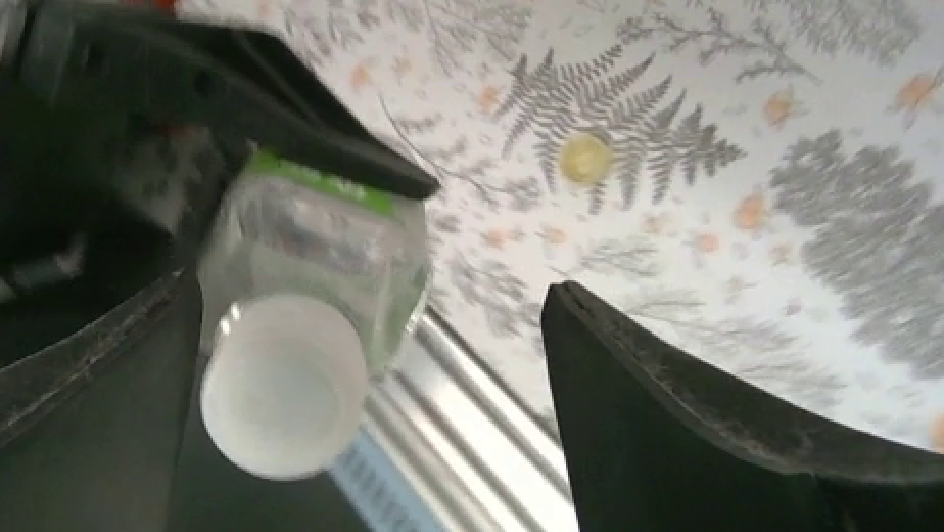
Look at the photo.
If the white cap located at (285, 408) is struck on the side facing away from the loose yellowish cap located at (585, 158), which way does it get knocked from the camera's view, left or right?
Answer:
right
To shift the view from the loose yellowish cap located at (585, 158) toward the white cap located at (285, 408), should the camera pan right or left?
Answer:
left
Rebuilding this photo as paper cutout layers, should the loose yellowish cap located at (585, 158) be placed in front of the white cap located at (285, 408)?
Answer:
no
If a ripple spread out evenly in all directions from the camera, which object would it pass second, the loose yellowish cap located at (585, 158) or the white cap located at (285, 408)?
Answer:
the loose yellowish cap
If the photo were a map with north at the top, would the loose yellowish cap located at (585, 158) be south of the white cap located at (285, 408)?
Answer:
no
